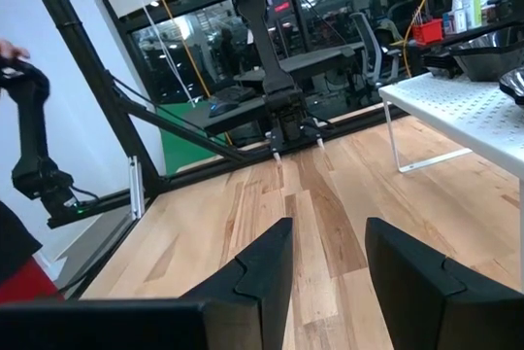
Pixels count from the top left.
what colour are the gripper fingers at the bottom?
black
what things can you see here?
robot arms, wooden table, metal bowls, white shelf, office chair, black frame
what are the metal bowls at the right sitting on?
a white perforated shelf
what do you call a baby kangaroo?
a joey
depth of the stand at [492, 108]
263 mm, roughly.
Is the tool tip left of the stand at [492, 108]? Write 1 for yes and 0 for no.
1
